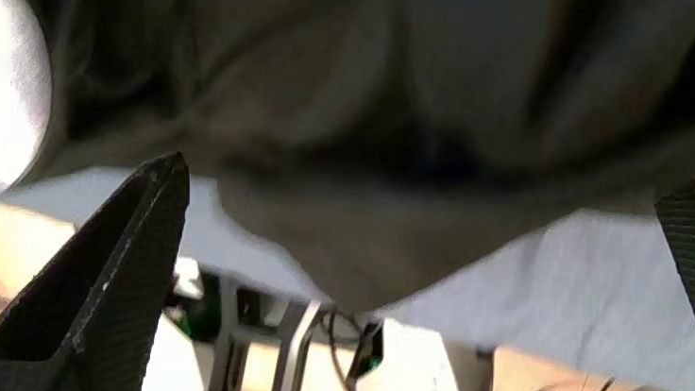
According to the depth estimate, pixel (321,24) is 0.151 m from the camera.
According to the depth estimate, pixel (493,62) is 0.142 m from the camera.
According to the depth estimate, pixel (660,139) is 0.138 m from the camera.
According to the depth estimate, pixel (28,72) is 0.158 m from the camera.
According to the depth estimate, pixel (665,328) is 0.217 m from the camera.
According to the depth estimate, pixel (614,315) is 0.220 m from the camera.
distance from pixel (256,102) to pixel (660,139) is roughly 0.102 m
